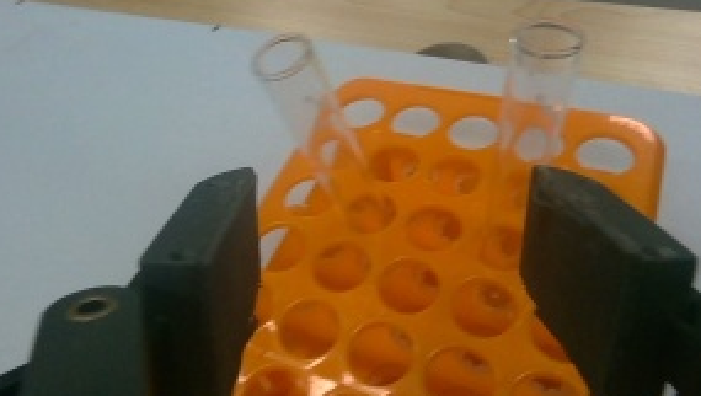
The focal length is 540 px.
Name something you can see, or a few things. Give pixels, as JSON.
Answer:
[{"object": "glass tubes", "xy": [308, 104]}]

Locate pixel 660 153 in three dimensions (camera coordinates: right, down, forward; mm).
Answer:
(103, -15, 177)

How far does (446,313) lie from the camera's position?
0.15 meters

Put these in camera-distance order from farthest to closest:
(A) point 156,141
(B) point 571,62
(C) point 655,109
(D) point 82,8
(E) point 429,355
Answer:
(D) point 82,8, (A) point 156,141, (C) point 655,109, (E) point 429,355, (B) point 571,62

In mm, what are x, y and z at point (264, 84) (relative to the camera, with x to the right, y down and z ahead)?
(-20, -27, 127)

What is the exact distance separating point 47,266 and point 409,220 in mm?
182

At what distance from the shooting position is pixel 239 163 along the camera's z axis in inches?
10.83

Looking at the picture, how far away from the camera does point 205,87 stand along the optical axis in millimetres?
321

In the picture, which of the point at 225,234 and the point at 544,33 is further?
the point at 544,33

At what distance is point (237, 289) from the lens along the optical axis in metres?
0.09

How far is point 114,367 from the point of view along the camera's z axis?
6.0 centimetres

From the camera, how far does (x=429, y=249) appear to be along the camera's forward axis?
168 millimetres

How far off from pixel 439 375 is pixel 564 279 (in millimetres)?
65

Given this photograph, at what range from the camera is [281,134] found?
0.933ft

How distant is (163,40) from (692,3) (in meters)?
1.43

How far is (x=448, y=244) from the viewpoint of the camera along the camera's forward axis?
0.17m

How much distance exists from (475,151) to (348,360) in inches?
3.44

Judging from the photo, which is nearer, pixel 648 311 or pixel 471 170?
pixel 648 311
